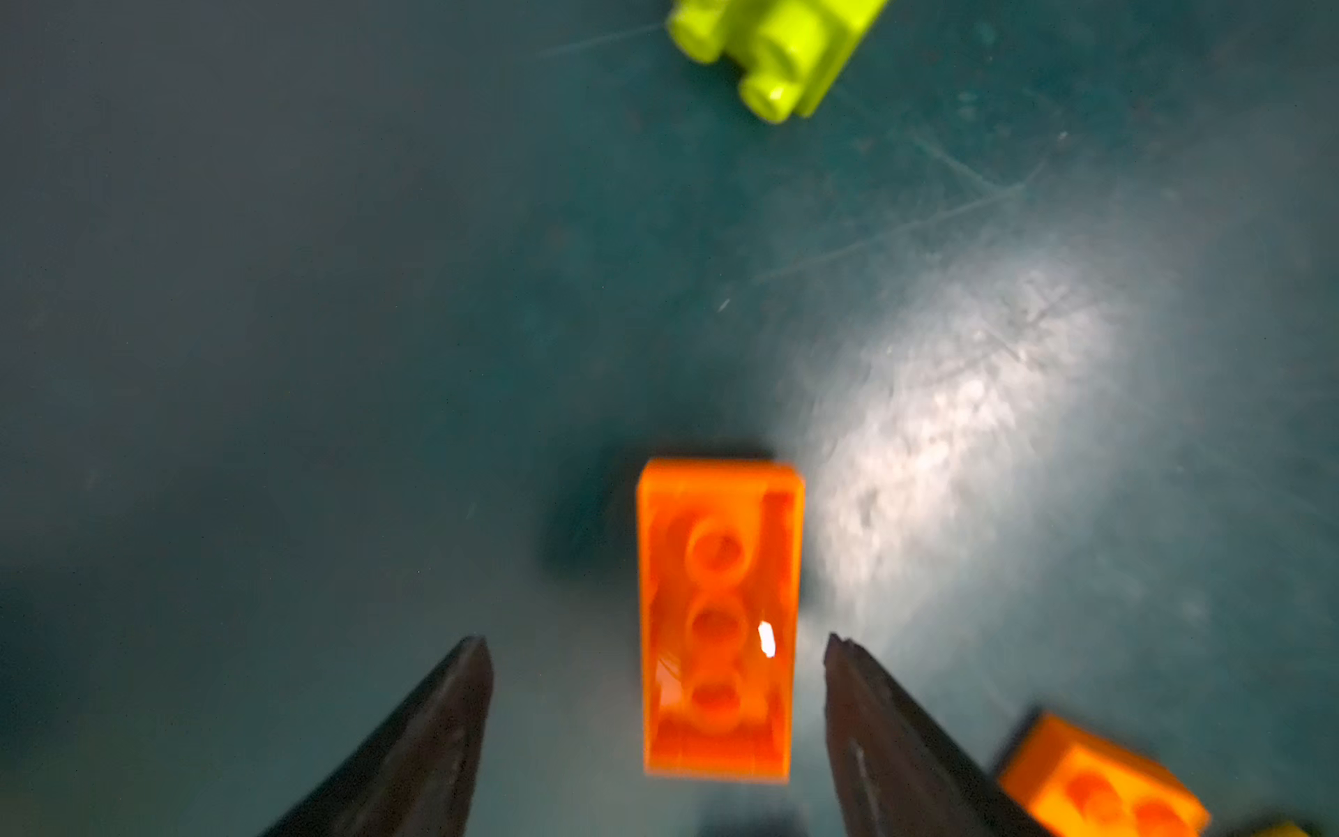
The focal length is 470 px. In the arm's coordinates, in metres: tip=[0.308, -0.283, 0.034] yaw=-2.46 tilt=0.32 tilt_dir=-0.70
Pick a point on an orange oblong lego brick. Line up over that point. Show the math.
Orange oblong lego brick: at (719, 616)
Spot straight below the gripper: (662, 670)
Error right in the picture ≈ 0.012 m
Error up in the picture ≈ 0.011 m
Picture right, in the arm's axes = (cos(yaw), sin(yaw)) = (cos(-2.46), sin(-2.46)) = (-0.777, -0.630)
Picture up, in the arm's axes = (-sin(yaw), cos(yaw)) = (0.630, -0.777)
Move = error right · picture right + error up · picture up = 0.012 · (-0.777, -0.630) + 0.011 · (0.630, -0.777) = (-0.002, -0.016) m
New position = tip + move = (0.308, -0.283) + (-0.002, -0.016) = (0.306, -0.299) m
Distance to move = √((-0.002)² + (-0.016)²) = 0.016 m
Lined up already (within 0.02 m)? 0.016 < 0.02, so yes
